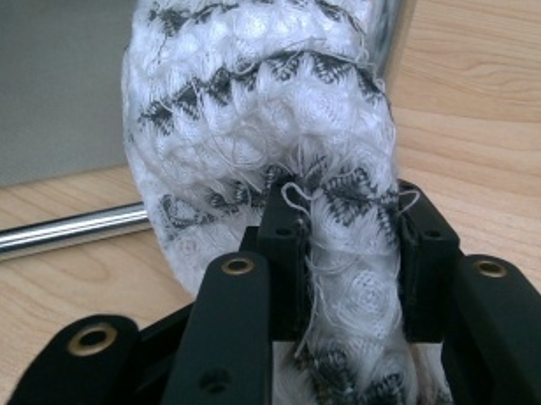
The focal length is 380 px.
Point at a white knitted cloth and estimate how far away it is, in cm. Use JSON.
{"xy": [257, 104], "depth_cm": 8.1}
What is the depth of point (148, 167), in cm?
9.1
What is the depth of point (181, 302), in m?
0.12
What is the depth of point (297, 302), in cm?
7.6
